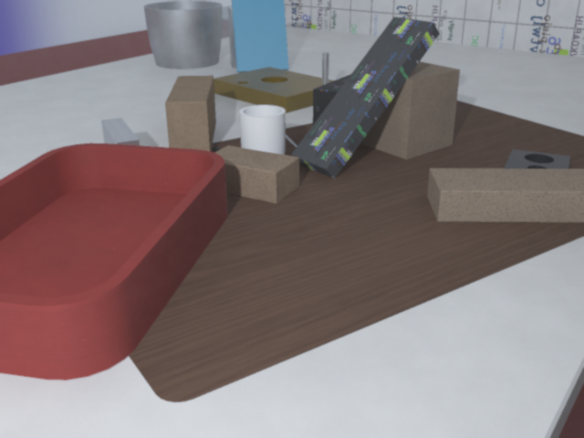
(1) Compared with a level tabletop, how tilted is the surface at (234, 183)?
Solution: about 90 degrees
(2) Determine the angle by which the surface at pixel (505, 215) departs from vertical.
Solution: about 0 degrees
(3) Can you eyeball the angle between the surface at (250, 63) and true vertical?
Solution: about 20 degrees
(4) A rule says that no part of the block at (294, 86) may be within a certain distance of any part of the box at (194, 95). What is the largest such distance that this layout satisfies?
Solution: about 4 inches
